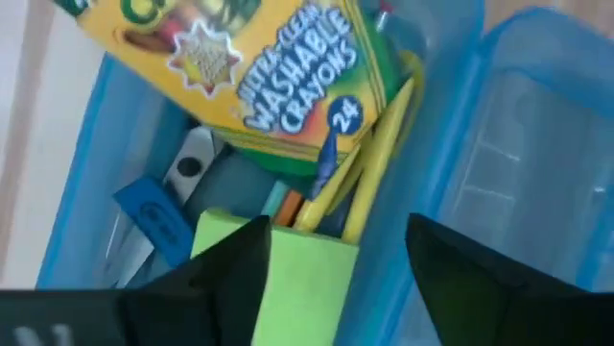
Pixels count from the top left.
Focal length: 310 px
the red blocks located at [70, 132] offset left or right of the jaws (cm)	Not in the image.
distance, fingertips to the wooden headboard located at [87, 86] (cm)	Not in the image.
the crayon box located at [259, 78] horizontal side vs hand	left
